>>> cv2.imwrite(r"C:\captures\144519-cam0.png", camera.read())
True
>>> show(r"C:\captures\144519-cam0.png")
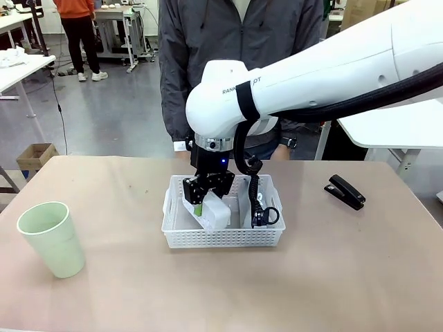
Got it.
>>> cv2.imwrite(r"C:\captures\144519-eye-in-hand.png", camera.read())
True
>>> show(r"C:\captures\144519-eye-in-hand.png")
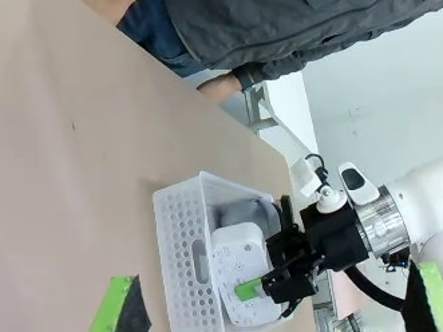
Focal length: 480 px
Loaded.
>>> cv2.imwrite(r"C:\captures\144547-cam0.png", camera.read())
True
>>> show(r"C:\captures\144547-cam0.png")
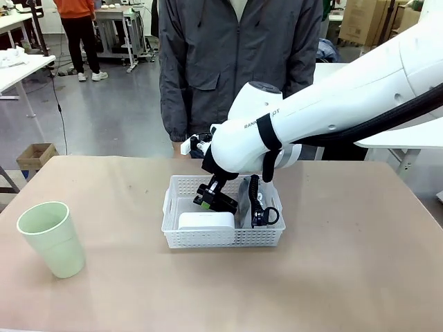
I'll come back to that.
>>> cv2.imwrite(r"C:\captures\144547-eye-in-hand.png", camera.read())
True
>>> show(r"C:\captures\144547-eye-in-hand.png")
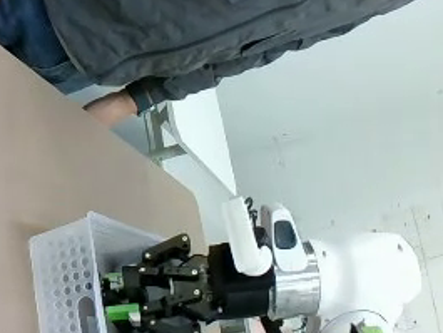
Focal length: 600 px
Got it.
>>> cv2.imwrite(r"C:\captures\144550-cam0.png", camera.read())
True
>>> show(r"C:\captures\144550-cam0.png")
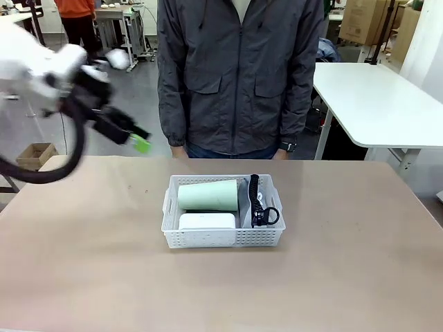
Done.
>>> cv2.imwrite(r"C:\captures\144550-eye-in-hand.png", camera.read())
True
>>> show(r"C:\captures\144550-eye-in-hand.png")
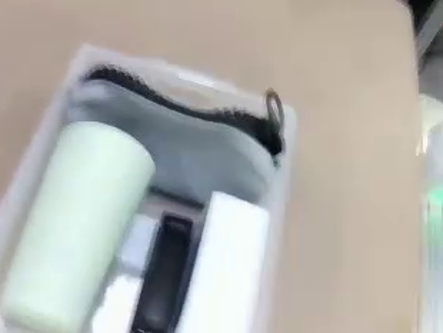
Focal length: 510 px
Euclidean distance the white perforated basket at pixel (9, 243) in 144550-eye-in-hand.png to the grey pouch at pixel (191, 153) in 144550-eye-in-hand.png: 6.4 inches
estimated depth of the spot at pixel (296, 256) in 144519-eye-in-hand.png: 22.0 inches
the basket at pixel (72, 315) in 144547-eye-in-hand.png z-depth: 21.5 inches
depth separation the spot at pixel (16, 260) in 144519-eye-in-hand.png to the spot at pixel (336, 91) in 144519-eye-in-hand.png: 131.5 inches
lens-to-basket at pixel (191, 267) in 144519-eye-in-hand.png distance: 22.3 inches
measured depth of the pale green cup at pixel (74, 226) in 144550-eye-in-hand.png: 14.0 inches
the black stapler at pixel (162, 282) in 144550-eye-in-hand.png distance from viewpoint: 15.9 inches
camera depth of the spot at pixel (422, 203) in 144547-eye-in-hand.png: 143.9 inches
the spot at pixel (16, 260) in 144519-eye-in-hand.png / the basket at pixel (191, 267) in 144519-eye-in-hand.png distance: 9.4 inches
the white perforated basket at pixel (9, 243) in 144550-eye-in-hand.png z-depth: 14.1 inches
